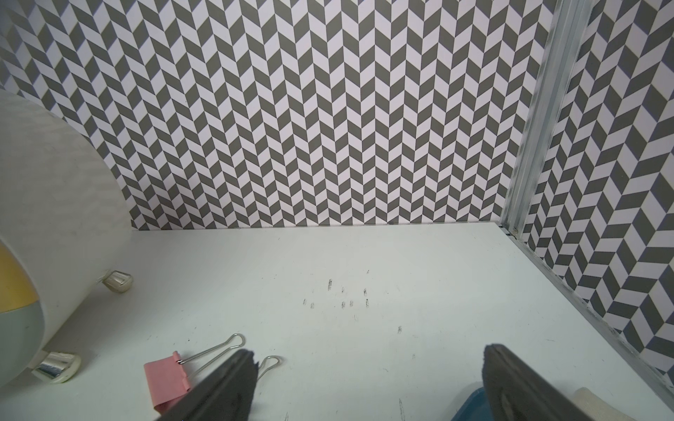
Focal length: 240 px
Query: I'm aiming for the pink clip at <165, 379>: left or right from here?
Result: left
Query: From the camera's perspective on the wrist, up or down to point at the pink clip at <165, 379>?
Result: down
Query: What forward distance along the approach axis separates the fingertips from the pink clip at <165, 379>?
Result: 6.6 cm
